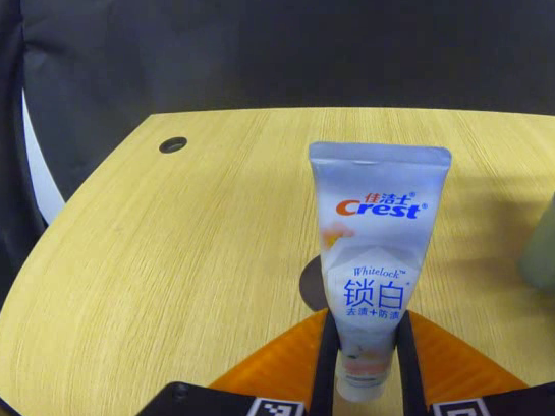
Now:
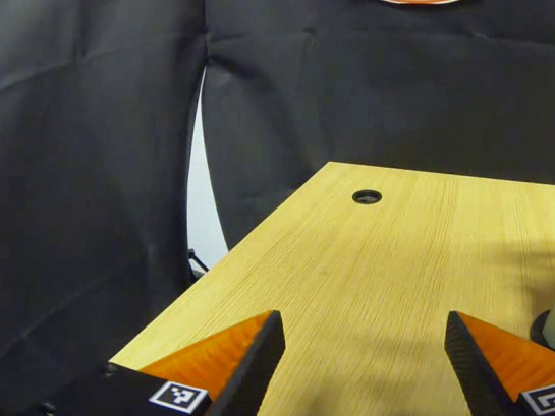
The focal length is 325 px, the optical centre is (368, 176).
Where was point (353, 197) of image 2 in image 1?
[160, 148]
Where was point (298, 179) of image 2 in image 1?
[118, 139]
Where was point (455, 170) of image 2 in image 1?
[263, 107]
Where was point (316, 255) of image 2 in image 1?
[116, 214]
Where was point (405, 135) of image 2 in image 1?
[207, 79]
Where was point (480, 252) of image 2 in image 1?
[265, 190]
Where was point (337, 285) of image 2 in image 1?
[127, 240]
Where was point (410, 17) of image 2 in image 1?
out of view
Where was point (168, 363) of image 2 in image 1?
on the gripper
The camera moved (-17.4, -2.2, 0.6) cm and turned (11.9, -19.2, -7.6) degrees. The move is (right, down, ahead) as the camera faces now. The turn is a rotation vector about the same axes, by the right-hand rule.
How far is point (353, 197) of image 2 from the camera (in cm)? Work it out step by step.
Same point in image 1: (160, 148)
Lens distortion: too large to triangulate
Depth by eye ≈ 65.2 cm
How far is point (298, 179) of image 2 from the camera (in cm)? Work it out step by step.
Same point in image 1: (118, 139)
Lens distortion: too large to triangulate
Depth by eye ≈ 76.4 cm
